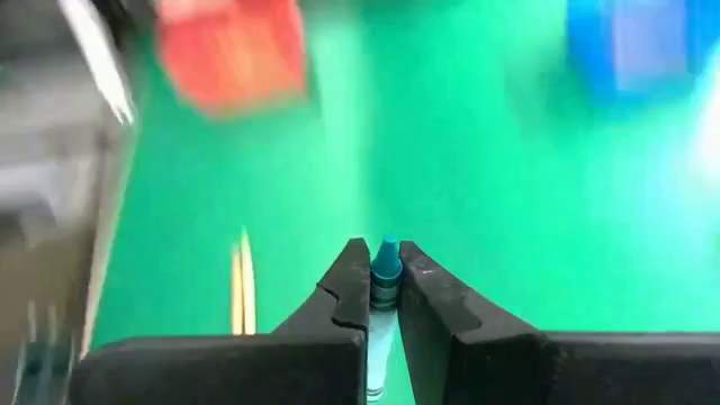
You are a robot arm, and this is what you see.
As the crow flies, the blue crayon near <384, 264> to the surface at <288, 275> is twenty-six centimetres.
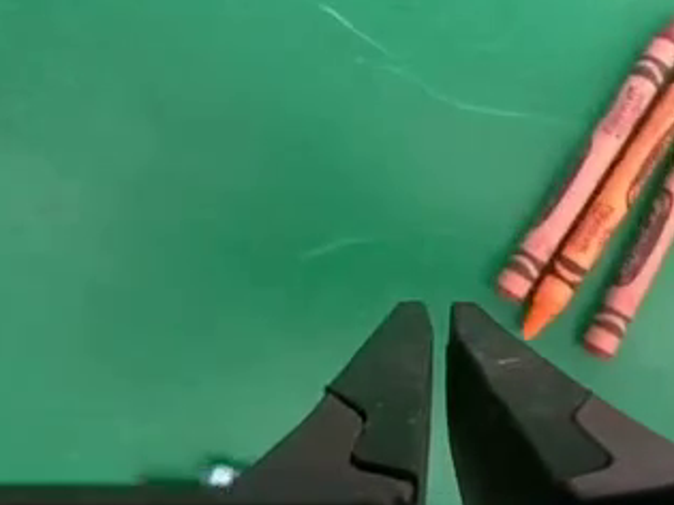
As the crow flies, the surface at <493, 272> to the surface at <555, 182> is three centimetres.
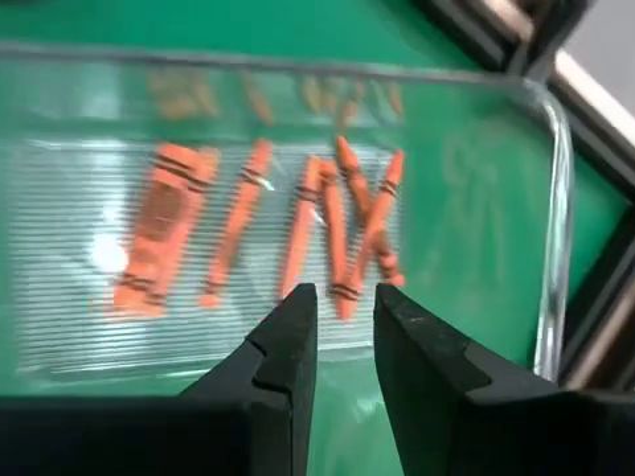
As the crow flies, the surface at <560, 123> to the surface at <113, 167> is twenty-six centimetres.
